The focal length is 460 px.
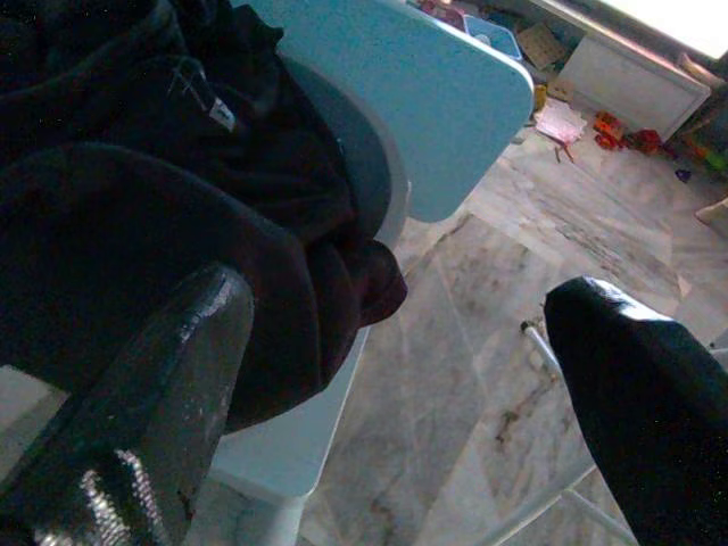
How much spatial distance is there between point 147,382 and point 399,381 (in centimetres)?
87.2

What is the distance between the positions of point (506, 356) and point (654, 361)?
100.0 cm

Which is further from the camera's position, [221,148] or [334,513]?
[334,513]

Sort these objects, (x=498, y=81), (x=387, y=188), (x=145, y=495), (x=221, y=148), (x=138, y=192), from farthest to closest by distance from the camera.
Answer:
(x=498, y=81), (x=387, y=188), (x=221, y=148), (x=138, y=192), (x=145, y=495)

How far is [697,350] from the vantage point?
6.7cm

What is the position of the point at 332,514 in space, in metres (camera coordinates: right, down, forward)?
(-0.052, 0.390, 0.728)

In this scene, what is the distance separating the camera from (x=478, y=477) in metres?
0.835

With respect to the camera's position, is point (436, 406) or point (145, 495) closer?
point (145, 495)

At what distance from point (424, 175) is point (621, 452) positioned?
419mm

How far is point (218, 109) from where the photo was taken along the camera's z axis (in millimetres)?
221

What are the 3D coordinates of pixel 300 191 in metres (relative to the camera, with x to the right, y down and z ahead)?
(-0.034, -0.042, 0.243)

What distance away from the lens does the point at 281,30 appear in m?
0.396

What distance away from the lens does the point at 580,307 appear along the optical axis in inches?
3.53

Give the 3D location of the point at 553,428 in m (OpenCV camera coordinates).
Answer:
(0.390, 0.325, 0.940)

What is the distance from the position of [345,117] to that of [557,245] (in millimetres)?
1088

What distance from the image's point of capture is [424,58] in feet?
1.356

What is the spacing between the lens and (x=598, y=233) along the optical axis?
4.629ft

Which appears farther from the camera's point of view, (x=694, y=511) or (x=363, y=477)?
(x=363, y=477)

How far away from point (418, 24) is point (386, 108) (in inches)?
3.09

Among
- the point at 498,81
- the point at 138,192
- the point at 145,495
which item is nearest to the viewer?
the point at 145,495

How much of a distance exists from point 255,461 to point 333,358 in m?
0.300

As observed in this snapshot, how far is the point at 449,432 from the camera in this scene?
2.856ft

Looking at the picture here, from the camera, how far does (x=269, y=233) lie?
198 mm
